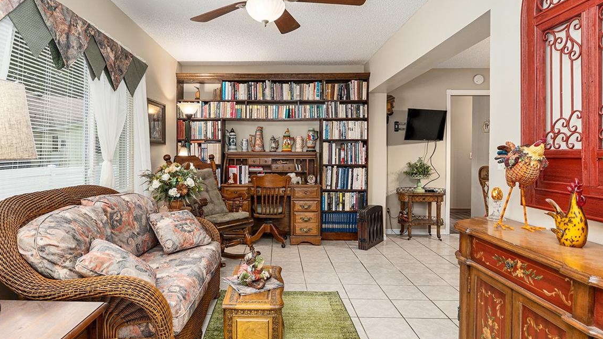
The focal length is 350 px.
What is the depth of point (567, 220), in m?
1.355
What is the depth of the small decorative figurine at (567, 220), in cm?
140.0
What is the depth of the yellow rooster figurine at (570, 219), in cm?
140.0
